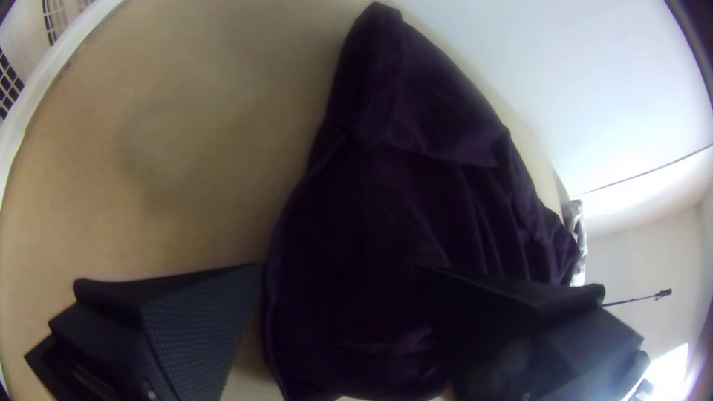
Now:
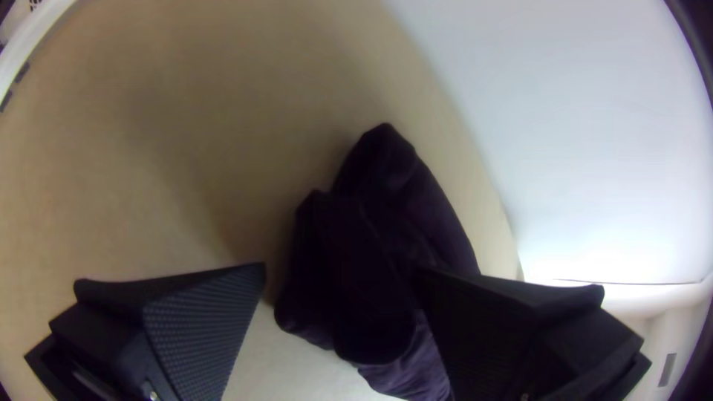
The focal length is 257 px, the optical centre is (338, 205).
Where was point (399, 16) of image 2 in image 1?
out of view
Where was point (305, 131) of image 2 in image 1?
[310, 24]
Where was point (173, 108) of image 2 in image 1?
[223, 16]
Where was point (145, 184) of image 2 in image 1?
[211, 47]
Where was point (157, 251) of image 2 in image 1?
[221, 78]
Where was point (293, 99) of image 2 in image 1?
[296, 11]
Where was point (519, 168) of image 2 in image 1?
[509, 72]
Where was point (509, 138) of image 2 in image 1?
[487, 47]
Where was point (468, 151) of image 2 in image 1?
[448, 51]
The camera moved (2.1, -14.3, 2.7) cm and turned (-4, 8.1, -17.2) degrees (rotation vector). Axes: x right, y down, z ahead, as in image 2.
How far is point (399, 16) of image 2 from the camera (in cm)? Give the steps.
In image 1: out of view, so can't triangulate
Depth by eye: about 30.5 cm
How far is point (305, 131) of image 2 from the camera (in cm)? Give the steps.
In image 1: (310, 24)
Lens distortion: too large to triangulate
Depth by eye: about 15.7 cm
